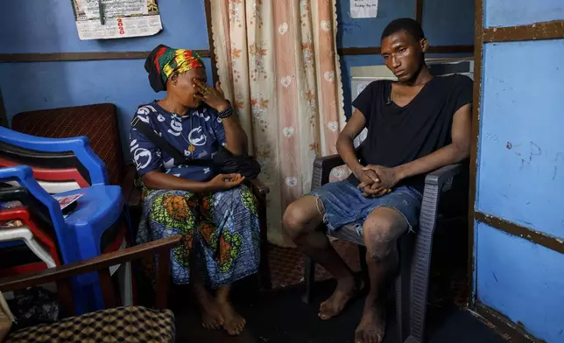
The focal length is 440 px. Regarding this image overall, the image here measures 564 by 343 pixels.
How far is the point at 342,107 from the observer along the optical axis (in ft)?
9.13

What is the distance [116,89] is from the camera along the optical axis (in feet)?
8.16

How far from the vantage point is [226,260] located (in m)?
2.00

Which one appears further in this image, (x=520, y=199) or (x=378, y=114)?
(x=378, y=114)

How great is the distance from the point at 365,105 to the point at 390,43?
0.32 metres

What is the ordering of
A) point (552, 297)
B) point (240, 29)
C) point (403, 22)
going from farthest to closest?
point (240, 29) → point (403, 22) → point (552, 297)

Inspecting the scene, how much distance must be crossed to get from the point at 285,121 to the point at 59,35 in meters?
1.31

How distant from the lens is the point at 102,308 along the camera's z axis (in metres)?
1.53

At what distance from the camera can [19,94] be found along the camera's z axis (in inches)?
91.9

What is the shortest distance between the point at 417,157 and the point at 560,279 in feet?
2.26

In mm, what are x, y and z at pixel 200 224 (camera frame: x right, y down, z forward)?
(-377, 246, 2053)

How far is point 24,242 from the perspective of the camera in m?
1.38

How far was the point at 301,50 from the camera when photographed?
264 centimetres

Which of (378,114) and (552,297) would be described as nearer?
(552,297)

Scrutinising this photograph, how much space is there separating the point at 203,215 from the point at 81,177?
0.57m

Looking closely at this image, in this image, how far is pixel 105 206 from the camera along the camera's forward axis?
62.7 inches

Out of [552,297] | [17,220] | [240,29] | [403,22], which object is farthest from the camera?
[240,29]

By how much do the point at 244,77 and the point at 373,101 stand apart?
0.81 meters

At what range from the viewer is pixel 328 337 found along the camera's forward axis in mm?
1885

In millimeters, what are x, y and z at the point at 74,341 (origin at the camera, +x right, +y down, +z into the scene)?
(-565, 465, 1204)

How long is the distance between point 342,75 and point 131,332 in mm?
2193

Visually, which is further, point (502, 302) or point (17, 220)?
point (502, 302)

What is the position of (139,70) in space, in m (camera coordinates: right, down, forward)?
(-0.80, -0.57, 2.49)
